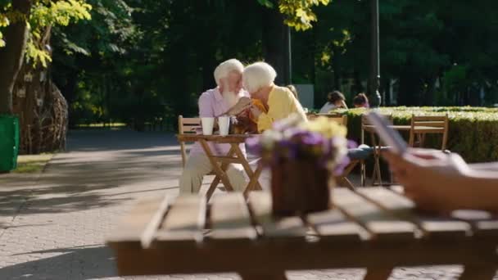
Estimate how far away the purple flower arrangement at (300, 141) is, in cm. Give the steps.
Opposite edges: (245, 141), (349, 159)
Real span: about 39.5 cm
Span in the image = sqrt((349 - 245)^2 + (159 - 141)^2) = 106 px
Focal length: about 1460 px
Depth = focal length * real span / span in the image = 1460 * 39.5 / 106 = 544.1 cm
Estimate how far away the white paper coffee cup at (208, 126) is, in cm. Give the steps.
Opposite edges: (207, 117), (207, 135)
Real span: about 16.4 cm
Span in the image = 135 - 117 = 18 px
Depth = focal length * real span / span in the image = 1460 * 16.4 / 18 = 1330.2 cm
